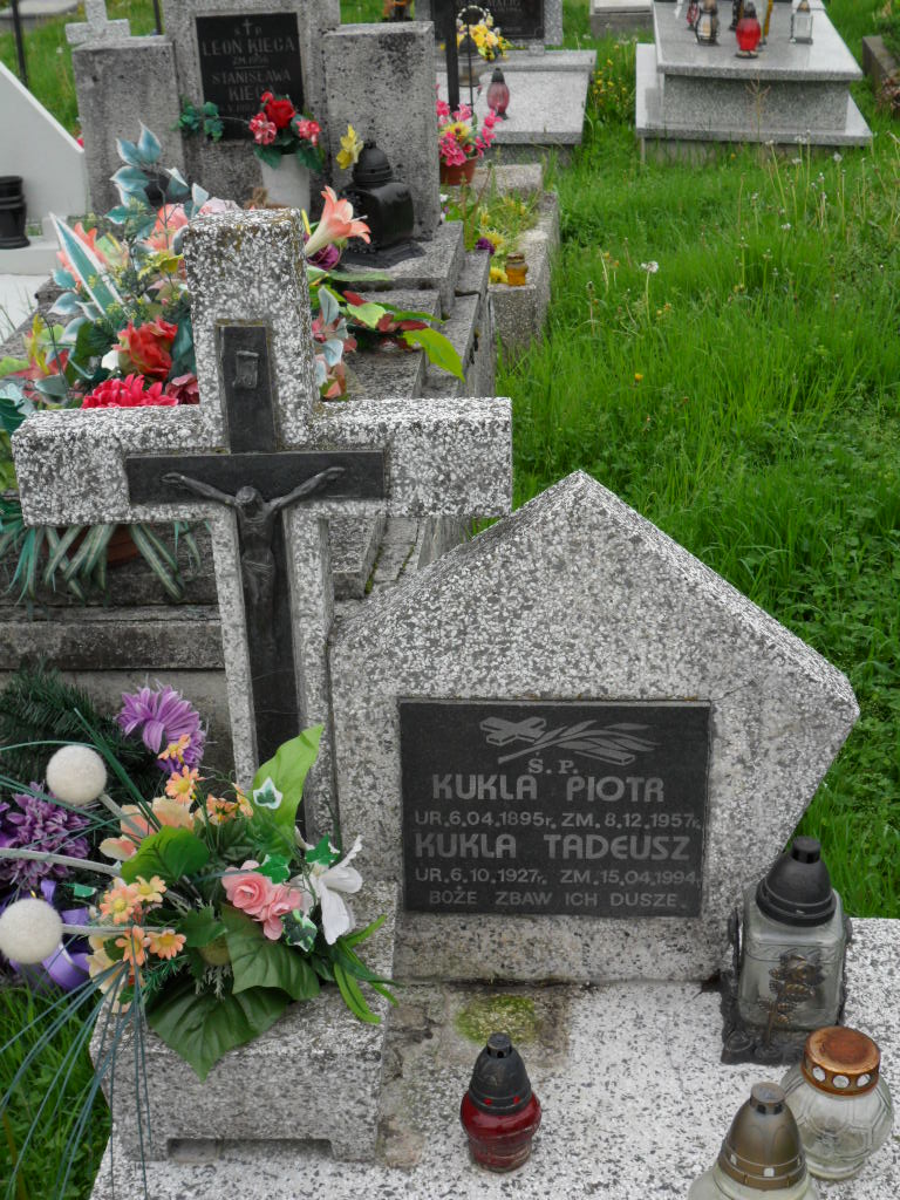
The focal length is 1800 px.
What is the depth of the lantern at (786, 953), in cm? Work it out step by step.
Edges: (806, 837), (800, 1044)
Physical span ≈ 25.6 cm
Apparent span = sqrt((806 - 800)^2 + (1044 - 837)^2) = 207 px
Distance = focal length * physical span / apparent span = 1800 * 25.6 / 207 = 222.6 cm
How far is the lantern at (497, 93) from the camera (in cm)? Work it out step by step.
Edges: (498, 68), (498, 118)
Physical span ≈ 20.5 cm
Apparent span = 118 - 68 = 50 px
Distance = focal length * physical span / apparent span = 1800 * 20.5 / 50 = 738.0 cm
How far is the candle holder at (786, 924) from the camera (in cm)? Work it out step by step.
Edges: (797, 837), (794, 1033)
Physical span ≈ 24.1 cm
Apparent span = sqrt((797 - 794)^2 + (1033 - 837)^2) = 196 px
Distance = focal length * physical span / apparent span = 1800 * 24.1 / 196 = 221.3 cm
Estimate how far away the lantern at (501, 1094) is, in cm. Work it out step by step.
Edges: (510, 1037), (472, 1161)
Physical span ≈ 14.8 cm
Apparent span = sqrt((510 - 472)^2 + (1161 - 1037)^2) = 130 px
Distance = focal length * physical span / apparent span = 1800 * 14.8 / 130 = 204.9 cm
